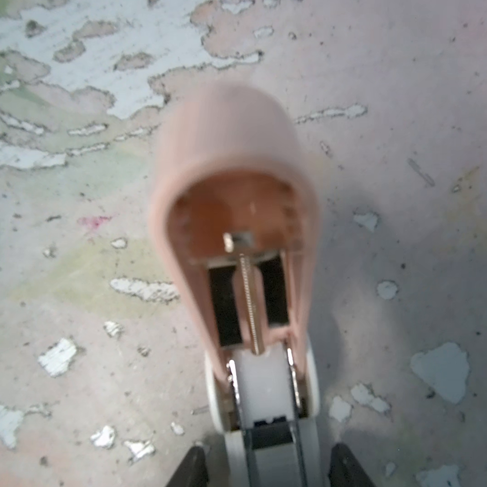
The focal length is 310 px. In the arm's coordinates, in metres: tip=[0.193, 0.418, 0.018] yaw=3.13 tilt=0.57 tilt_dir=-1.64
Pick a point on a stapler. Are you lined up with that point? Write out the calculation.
Stapler: at (260, 330)
Going straight down, the gripper lands at: (261, 462)
Error right in the image ≈ 0.000 m
Error up in the image ≈ 0.038 m
Image right, in the arm's axes = (cos(yaw), sin(yaw)) = (cos(3.13), sin(3.13)) = (-1.000, 0.012)
Image up, in the arm's axes = (-sin(yaw), cos(yaw)) = (-0.012, -1.000)
Move = error right × image right + error up × image up = 0.000 × (-1.000, 0.012) + 0.038 × (-0.012, -1.000) = (0.000, -0.038) m
Goal = tip + move = (0.193, 0.418) + (0.000, -0.038) = (0.193, 0.380) m
Distance to move = √(0.000² + (-0.038)²) = 0.038 m
Lined up (within 0.02 m)? 0.038 ≥ 0.02, so no
